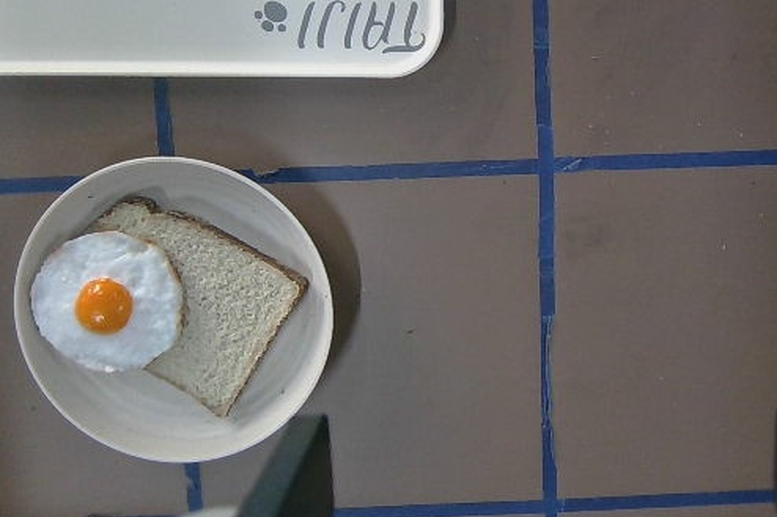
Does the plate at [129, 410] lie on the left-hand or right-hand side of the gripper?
I'm going with left.

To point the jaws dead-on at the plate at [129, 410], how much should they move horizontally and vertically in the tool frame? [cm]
You'd move 25.2 cm to the left and 14.0 cm down.

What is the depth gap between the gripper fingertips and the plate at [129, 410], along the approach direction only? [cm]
About 30.5 cm.

